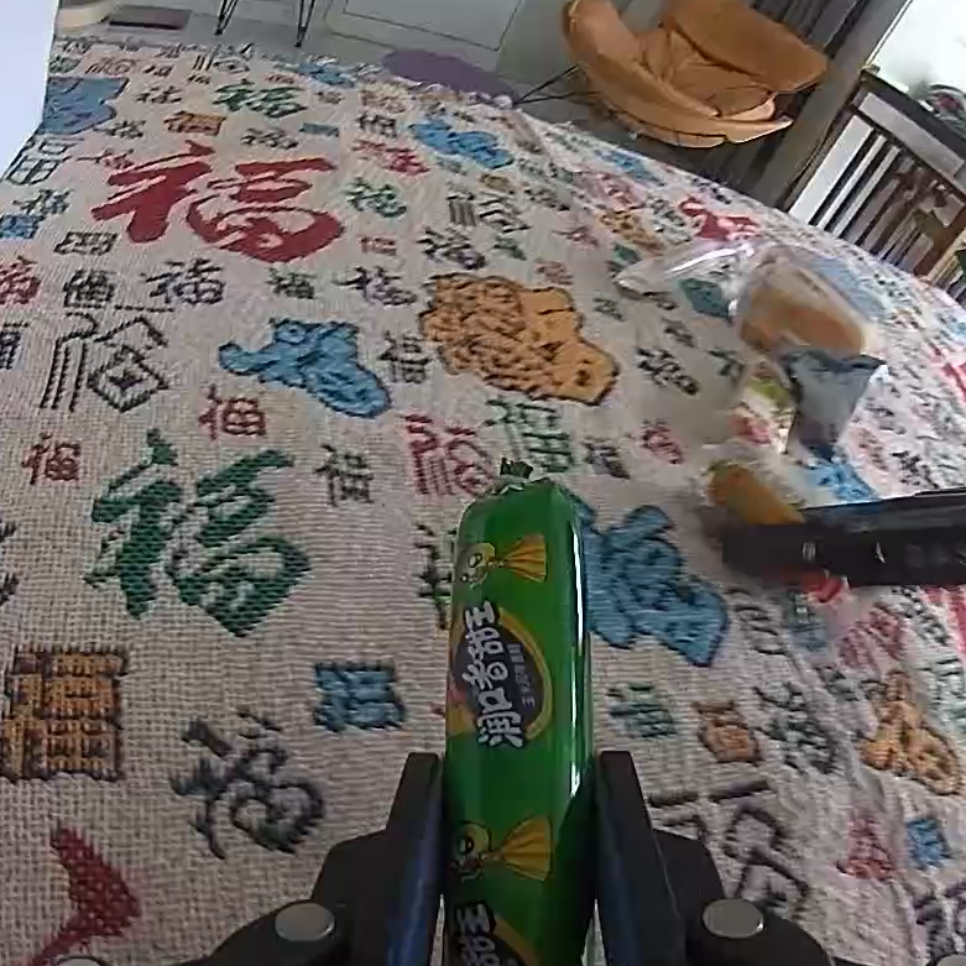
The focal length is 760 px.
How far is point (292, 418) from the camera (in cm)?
24.1
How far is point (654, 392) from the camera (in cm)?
33.9
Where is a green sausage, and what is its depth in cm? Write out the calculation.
Pixel: (515, 722)
Edge pixels: (441, 779), (590, 780)
Apparent span = √((590 − 441)² + (780 − 779)²) = 149 px
Real span ≈ 2.2 cm
Depth = focal length × real span ÷ apparent span = 760 × 2.2 ÷ 149 = 11.2 cm
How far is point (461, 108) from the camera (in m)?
0.505
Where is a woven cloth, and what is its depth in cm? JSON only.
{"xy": [209, 376], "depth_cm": 23.9}
